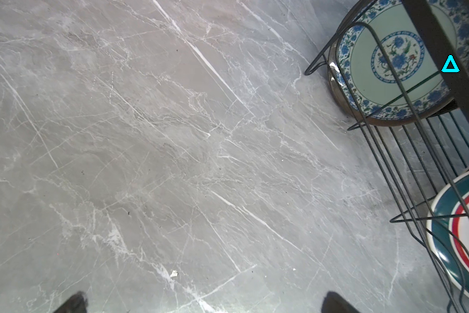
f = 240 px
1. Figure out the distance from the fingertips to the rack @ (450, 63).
25.9 centimeters
